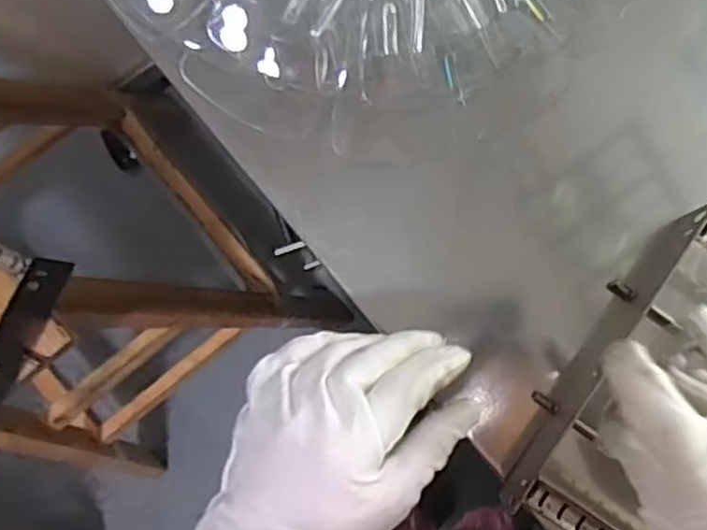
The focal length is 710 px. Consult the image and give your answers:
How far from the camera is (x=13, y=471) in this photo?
3.966ft

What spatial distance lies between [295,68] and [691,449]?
15.79 inches

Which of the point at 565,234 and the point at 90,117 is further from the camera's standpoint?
the point at 90,117

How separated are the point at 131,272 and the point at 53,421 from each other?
510mm

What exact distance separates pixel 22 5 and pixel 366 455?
83.5 cm

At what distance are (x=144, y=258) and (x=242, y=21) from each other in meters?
0.895

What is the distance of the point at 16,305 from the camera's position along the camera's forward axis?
59.1 cm

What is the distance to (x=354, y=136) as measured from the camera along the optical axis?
0.524m

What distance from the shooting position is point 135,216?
137.5 centimetres

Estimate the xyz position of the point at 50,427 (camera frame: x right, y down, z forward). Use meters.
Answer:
(-0.340, 0.198, 0.935)

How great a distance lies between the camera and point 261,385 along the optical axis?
1.131ft

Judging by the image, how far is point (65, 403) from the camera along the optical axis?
3.002 ft

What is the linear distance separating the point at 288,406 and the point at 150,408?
2.621ft

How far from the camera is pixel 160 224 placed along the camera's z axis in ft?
4.427

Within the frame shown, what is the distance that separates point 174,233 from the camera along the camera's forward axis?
1340 mm

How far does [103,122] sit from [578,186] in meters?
0.671

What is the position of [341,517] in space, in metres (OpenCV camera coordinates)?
(-0.003, 0.109, 0.306)

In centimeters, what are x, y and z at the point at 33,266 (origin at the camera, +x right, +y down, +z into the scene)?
(-22.3, 0.6, 59.4)

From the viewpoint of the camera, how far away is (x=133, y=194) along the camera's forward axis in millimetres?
1369
